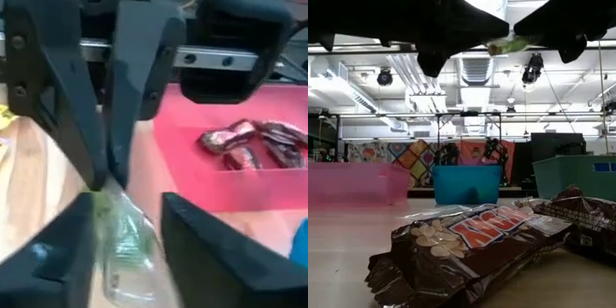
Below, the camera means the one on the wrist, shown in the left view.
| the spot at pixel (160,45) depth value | 6 inches |
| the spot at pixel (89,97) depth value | 5 inches |
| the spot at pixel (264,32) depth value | 7 inches |
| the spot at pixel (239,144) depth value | 20 inches |
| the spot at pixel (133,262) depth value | 4 inches |
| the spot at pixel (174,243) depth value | 4 inches |
